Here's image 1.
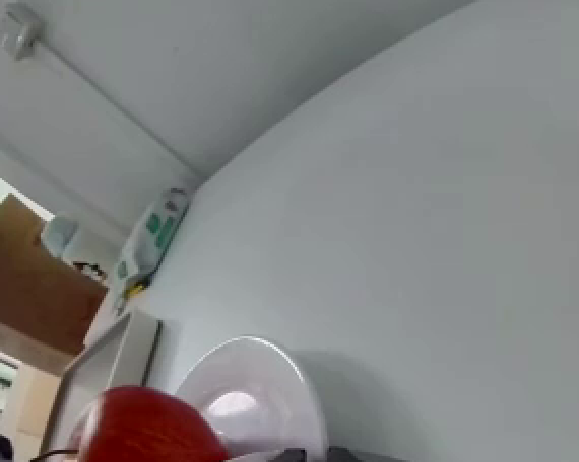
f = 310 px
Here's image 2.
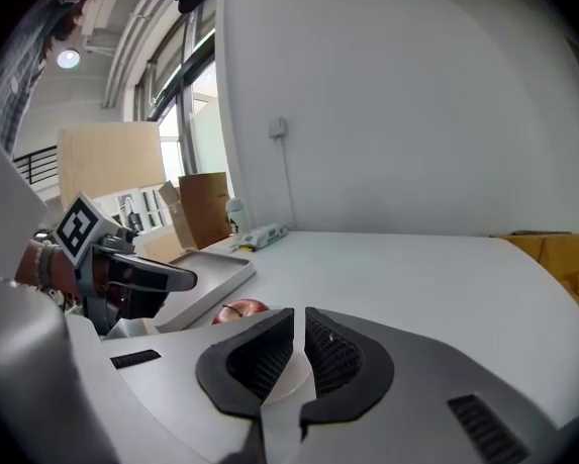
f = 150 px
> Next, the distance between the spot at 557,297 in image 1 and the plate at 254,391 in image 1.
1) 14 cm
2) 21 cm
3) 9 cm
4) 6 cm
1
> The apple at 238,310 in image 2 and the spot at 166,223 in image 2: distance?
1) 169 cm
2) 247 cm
1
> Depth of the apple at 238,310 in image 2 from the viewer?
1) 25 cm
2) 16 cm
2
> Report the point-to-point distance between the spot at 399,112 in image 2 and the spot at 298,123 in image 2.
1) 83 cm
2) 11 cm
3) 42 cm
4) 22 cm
3
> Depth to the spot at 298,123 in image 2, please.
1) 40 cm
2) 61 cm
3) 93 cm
2
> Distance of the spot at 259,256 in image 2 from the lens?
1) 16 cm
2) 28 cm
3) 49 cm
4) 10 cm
3
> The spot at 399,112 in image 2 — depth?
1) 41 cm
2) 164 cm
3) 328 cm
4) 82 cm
1
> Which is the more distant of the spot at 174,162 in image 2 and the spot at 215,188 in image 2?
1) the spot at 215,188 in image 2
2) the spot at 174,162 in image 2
2
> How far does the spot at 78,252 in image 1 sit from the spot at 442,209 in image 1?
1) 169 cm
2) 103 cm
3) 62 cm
3
